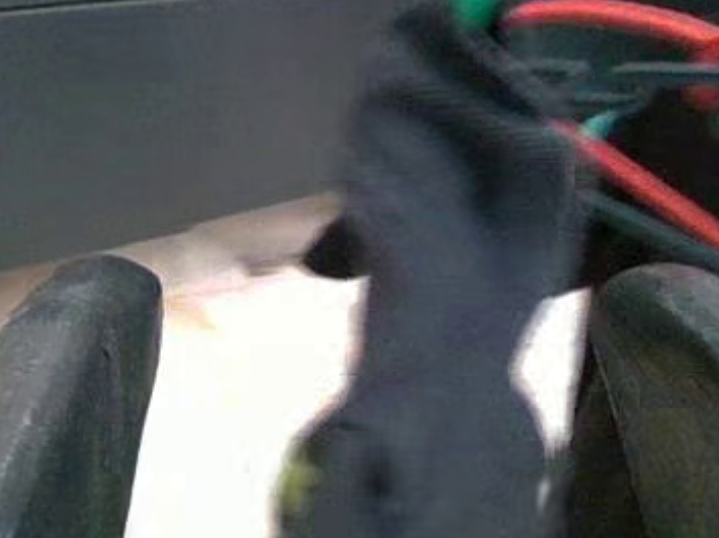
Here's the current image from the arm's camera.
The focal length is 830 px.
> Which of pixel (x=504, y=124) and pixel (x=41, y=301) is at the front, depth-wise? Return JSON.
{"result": "pixel (x=41, y=301)"}
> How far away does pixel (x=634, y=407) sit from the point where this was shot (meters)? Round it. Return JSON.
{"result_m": 0.09}
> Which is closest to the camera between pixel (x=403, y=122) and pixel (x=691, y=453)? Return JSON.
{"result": "pixel (x=691, y=453)"}
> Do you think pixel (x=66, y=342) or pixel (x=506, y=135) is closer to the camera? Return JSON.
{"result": "pixel (x=66, y=342)"}
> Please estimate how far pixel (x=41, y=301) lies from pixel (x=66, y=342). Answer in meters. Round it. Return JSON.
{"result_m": 0.01}
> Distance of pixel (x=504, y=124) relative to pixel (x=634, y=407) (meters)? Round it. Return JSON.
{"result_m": 0.11}
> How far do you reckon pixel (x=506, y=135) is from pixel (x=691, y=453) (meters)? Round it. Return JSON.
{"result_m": 0.12}
